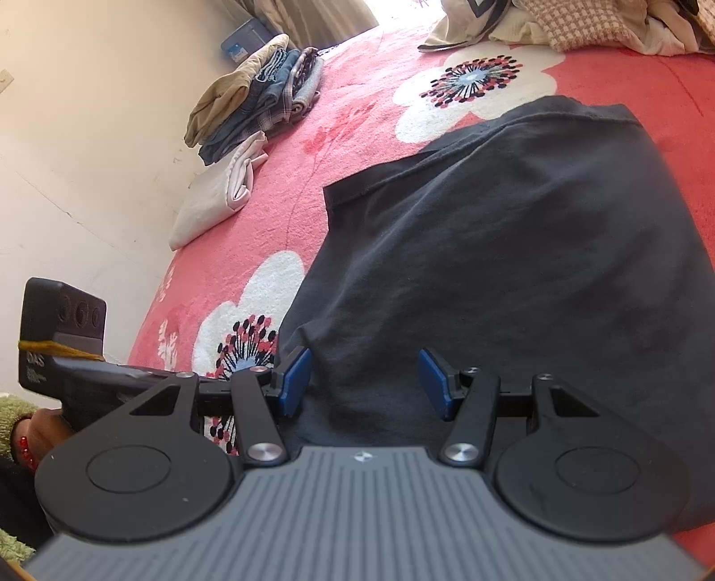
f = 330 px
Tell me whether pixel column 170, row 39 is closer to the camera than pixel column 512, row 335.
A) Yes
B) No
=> B
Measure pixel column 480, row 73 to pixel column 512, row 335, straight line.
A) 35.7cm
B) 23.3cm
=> A
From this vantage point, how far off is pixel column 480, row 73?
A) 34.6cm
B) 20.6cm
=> A
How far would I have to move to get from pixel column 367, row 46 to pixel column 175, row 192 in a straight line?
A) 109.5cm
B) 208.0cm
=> A
